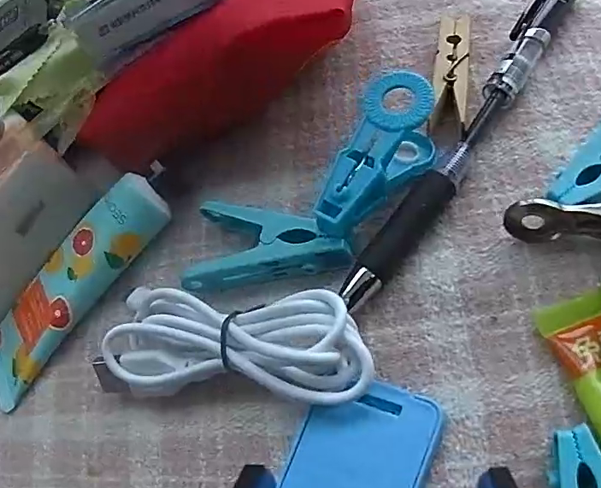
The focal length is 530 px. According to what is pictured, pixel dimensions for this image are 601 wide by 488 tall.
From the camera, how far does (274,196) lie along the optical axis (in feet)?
0.592

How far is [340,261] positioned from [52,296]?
0.107 metres

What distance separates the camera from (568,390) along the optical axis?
0.393 feet

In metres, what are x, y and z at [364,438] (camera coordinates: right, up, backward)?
(0.016, -0.050, -0.128)

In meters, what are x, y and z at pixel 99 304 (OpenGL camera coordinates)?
(-0.075, -0.020, -0.185)

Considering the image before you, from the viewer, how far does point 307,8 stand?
0.143 meters

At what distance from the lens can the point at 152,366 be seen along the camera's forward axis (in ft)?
0.482

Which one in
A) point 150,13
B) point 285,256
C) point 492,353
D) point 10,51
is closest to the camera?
point 492,353

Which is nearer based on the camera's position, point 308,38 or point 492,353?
point 492,353

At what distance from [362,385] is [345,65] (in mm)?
132

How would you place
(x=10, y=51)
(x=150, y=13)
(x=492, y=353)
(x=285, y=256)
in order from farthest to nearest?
1. (x=10, y=51)
2. (x=150, y=13)
3. (x=285, y=256)
4. (x=492, y=353)

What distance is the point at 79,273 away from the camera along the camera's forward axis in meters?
0.176

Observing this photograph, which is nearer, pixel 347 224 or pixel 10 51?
pixel 347 224

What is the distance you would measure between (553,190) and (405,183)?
45 millimetres

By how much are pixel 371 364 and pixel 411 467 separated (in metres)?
0.028

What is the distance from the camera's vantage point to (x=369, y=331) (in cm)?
14.6

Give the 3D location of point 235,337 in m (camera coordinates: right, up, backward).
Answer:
(-0.017, -0.024, -0.138)

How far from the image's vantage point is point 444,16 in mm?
186

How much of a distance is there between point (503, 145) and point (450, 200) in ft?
0.101

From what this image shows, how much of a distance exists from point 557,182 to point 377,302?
0.063 meters

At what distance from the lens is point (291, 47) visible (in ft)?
0.520

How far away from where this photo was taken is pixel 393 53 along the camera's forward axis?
0.654 feet
